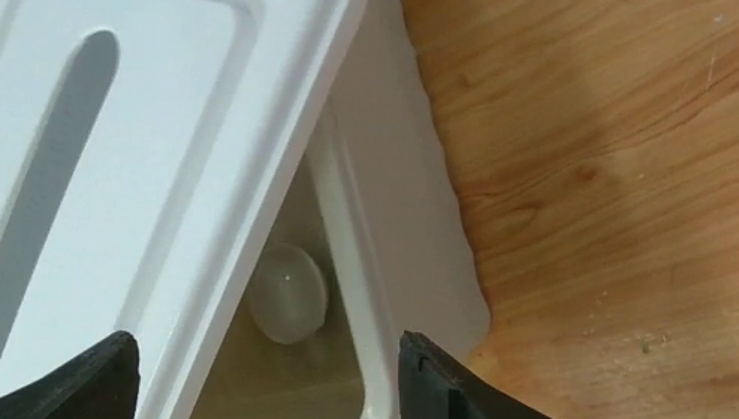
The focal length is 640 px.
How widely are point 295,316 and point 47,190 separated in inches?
7.34

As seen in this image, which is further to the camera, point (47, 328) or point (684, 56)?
point (684, 56)

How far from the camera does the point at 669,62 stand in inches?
12.32

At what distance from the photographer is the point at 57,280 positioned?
244 mm

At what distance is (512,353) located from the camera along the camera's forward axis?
0.353 m

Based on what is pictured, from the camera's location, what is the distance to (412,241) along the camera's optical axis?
279 mm

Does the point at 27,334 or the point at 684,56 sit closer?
the point at 27,334

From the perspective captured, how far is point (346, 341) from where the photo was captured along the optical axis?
39.6cm

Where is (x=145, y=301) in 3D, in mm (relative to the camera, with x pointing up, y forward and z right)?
(-33, 220, -80)

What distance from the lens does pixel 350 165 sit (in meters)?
0.243

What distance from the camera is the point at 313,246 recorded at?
0.422 metres

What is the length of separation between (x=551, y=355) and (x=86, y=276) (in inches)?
9.21

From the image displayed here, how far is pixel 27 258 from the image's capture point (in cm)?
26.9

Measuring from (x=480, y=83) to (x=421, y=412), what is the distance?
0.272 meters

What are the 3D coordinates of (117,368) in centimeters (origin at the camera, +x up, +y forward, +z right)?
(-3.1, 11.9, -4.9)

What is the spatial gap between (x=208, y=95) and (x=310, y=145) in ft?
0.132

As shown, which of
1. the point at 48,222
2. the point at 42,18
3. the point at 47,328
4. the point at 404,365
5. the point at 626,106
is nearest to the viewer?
the point at 404,365

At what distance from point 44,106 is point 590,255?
268mm

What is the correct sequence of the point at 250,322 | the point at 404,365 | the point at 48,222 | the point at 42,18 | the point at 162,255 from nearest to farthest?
the point at 404,365 < the point at 162,255 < the point at 48,222 < the point at 42,18 < the point at 250,322

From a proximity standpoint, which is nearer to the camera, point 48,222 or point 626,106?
point 48,222

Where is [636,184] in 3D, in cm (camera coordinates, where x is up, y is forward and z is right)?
(1.1, 32.0, 12.4)

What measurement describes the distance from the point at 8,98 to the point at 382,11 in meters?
0.192

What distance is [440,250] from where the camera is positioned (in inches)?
12.24
